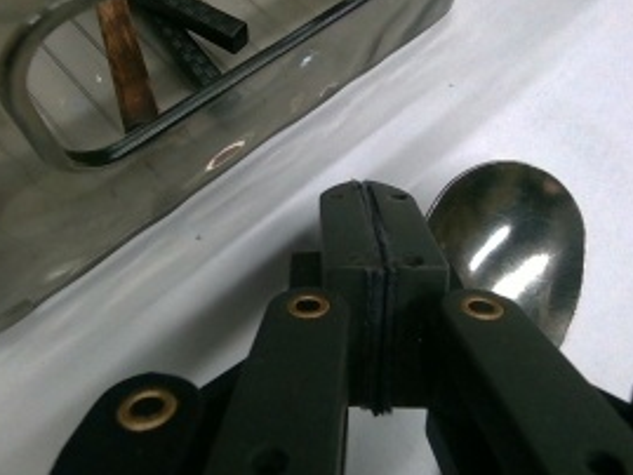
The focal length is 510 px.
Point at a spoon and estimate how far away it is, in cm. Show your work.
Location: (509, 238)
Edge pixels: (445, 190), (581, 278)
Span in the image = √((581 - 445)² + (278 - 190)²) = 162 px
Actual span ≈ 2.8 cm
Distance from the camera = focal length · actual span / span in the image = 510 · 2.8 / 162 = 8.8 cm
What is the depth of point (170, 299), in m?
0.107
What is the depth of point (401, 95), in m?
0.136
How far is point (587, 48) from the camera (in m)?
0.150
